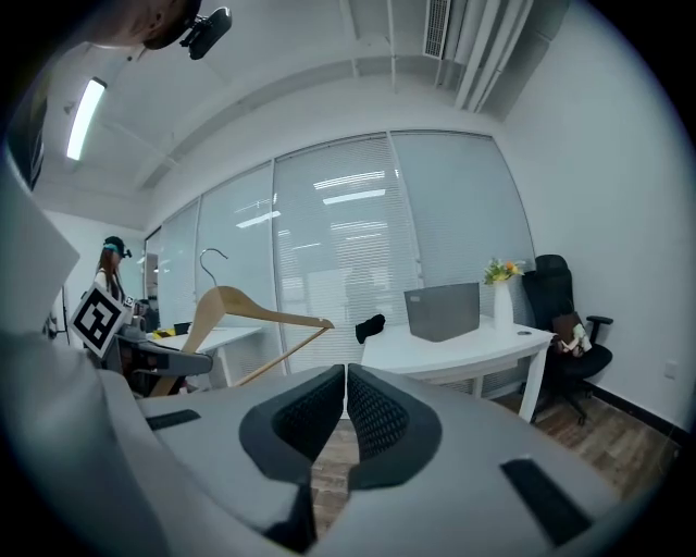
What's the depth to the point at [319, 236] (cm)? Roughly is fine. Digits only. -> 120
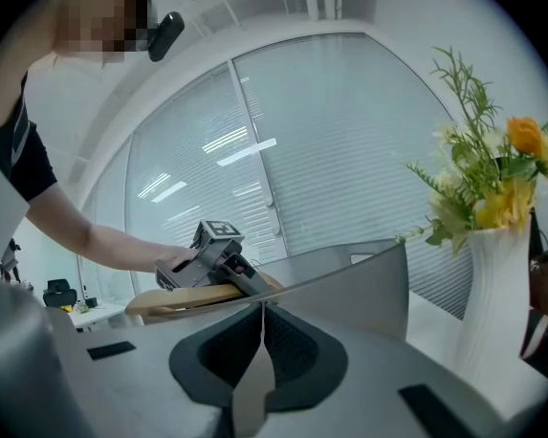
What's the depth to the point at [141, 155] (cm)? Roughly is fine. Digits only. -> 83
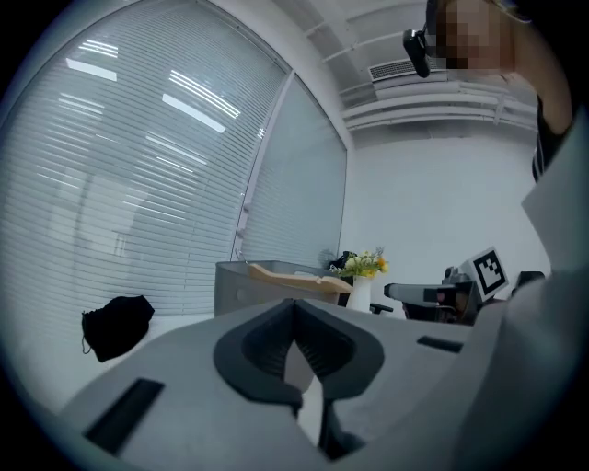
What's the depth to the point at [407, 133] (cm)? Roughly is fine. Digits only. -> 135
